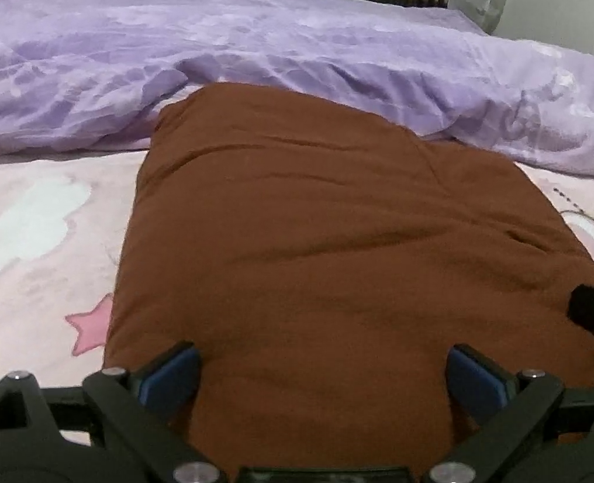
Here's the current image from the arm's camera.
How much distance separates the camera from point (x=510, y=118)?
51.6 cm
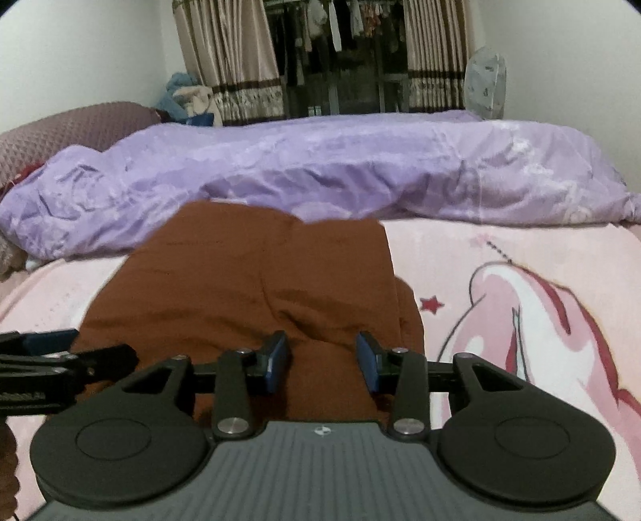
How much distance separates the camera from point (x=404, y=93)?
241.1 cm
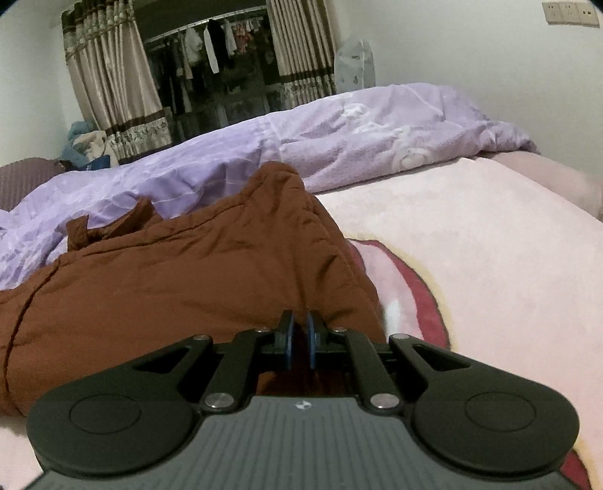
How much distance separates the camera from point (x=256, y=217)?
21.3 cm
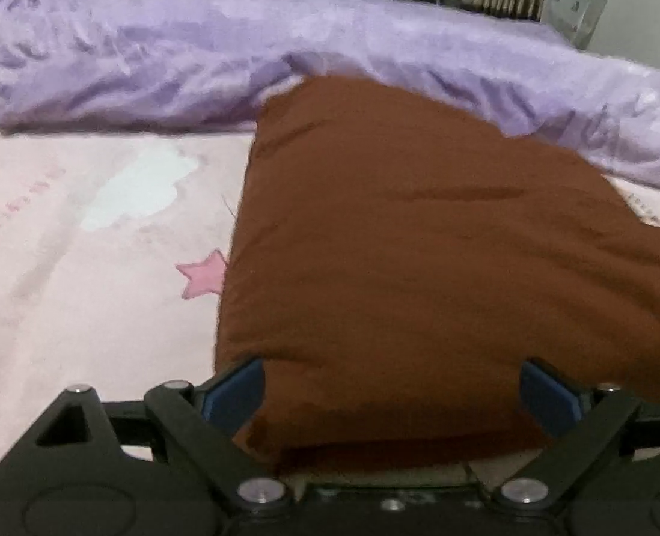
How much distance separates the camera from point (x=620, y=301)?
17.8 cm
